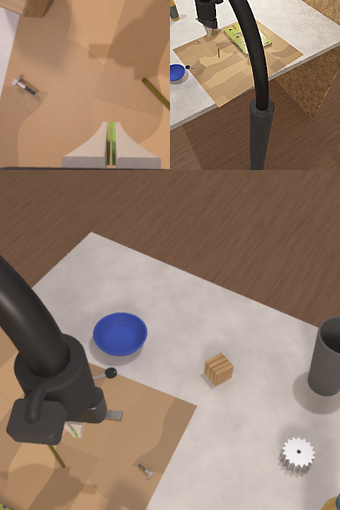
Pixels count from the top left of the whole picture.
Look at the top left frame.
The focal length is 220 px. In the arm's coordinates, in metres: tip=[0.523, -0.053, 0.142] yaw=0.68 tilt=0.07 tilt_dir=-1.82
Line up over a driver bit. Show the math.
Driver bit: pixel (164, 100)
Spot straight below the gripper: (115, 94)
Error right in the image: about 0.044 m
Error up in the image: about -0.004 m
Image right, in the arm's axes = (cos(yaw), sin(yaw)) = (cos(0.68), sin(0.68)) = (0.778, 0.629)
Image up, in the arm's axes = (-sin(yaw), cos(yaw)) = (-0.629, 0.778)
Move = error right * image right + error up * image up = 0.044 * (0.778, 0.629) + (-0.004) * (-0.629, 0.778) = (0.037, 0.025) m
Goal = tip + move = (0.523, -0.053) + (0.037, 0.025) = (0.560, -0.028) m
Length of the move = sqrt(0.037^2 + 0.025^2) = 0.045 m
Lined up already (within 0.02 m)? 0.045 >= 0.02, so no
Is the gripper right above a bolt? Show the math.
Bolt: pixel (22, 85)
Spot straight below the gripper: (115, 94)
Error right in the image: about -0.086 m
Error up in the image: about 0.008 m
Image right, in the arm's axes = (cos(yaw), sin(yaw)) = (cos(0.68), sin(0.68)) = (0.778, 0.629)
Image up, in the arm's axes = (-sin(yaw), cos(yaw)) = (-0.629, 0.778)
Move = error right * image right + error up * image up = -0.086 * (0.778, 0.629) + 0.008 * (-0.629, 0.778) = (-0.072, -0.048) m
Goal = tip + move = (0.523, -0.053) + (-0.072, -0.048) = (0.451, -0.101) m
Length of the move = sqrt((-0.072)^2 + (-0.048)^2) = 0.087 m
Lined up (within 0.02 m)? 0.087 >= 0.02, so no
